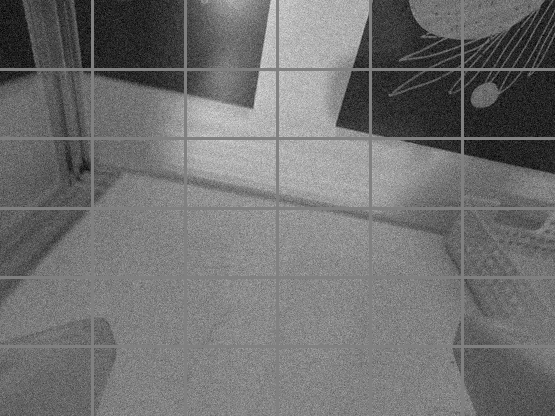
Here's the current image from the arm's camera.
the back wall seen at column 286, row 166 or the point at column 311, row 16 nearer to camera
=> the point at column 311, row 16
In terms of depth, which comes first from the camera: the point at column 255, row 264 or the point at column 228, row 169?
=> the point at column 255, row 264
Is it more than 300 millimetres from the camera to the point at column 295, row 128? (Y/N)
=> Y
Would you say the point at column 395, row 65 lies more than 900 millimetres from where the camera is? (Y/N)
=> N
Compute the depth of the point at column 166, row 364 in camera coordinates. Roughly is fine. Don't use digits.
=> two hundred ninety-two millimetres
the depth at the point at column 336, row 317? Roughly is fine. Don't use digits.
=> three hundred seventy millimetres
